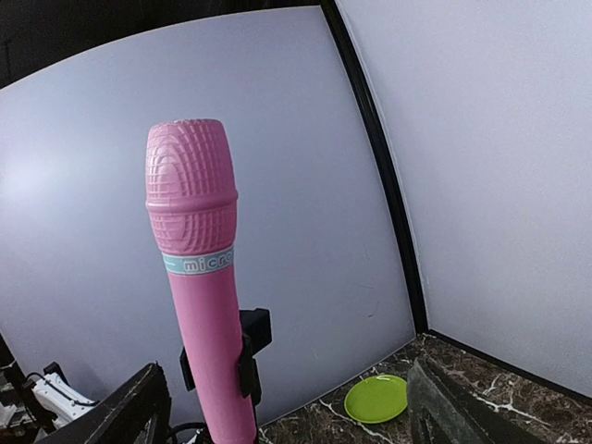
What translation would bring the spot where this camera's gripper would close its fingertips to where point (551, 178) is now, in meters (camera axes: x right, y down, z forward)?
(0.420, -0.122, 0.286)

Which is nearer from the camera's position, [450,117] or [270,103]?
[450,117]

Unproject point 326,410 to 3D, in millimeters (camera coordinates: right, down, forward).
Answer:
(89, 433, 643)

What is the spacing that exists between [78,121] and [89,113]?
29mm

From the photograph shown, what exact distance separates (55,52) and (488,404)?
1.97 m

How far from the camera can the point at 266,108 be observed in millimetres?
665

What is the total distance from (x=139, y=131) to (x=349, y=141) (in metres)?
0.48

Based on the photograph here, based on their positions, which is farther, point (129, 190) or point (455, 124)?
point (129, 190)

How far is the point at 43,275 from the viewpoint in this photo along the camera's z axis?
51.6 centimetres

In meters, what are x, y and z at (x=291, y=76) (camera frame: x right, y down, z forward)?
(0.010, -0.338, 0.680)

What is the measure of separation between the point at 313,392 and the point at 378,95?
76.6 centimetres

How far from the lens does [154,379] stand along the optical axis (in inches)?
3.43

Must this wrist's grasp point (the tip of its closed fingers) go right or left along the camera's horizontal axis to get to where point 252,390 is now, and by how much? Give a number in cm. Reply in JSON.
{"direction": "left", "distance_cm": 2.1}

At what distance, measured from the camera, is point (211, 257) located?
0.14 metres

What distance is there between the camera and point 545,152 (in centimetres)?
37.7

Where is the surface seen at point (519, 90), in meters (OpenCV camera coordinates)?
(0.368, -0.210, 0.379)

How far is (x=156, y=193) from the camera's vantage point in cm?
12.8

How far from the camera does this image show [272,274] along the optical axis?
0.69 meters

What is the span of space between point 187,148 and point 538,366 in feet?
2.46

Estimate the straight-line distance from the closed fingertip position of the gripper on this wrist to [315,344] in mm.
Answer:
696

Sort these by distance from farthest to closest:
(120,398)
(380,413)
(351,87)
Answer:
(351,87)
(380,413)
(120,398)

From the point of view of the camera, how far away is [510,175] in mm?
457

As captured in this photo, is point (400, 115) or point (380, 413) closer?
point (380, 413)

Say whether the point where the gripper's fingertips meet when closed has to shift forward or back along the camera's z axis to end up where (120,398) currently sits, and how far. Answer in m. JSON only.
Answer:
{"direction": "back", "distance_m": 0.025}

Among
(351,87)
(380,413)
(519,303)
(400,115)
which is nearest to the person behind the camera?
(519,303)

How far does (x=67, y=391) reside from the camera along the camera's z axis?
38.7 centimetres

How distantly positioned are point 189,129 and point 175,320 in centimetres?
58.6
